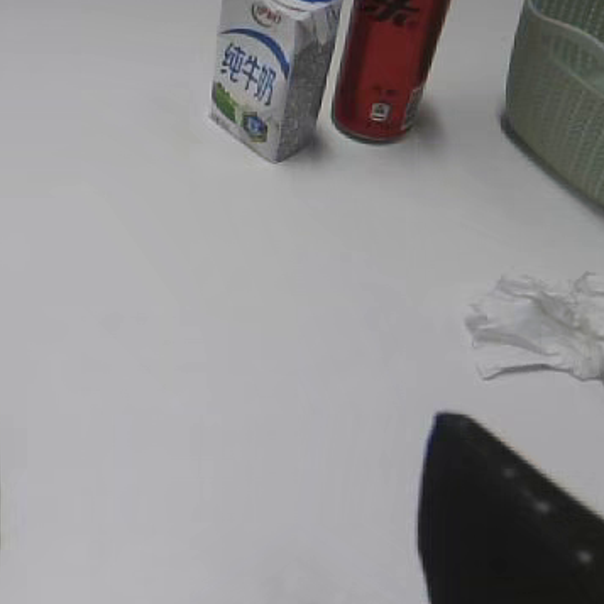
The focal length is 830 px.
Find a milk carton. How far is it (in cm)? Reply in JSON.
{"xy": [278, 17], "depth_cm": 44.8}
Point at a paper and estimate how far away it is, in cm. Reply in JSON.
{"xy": [589, 329], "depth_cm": 42.5}
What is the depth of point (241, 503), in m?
0.356
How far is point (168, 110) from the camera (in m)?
0.550
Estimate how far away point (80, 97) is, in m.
0.556
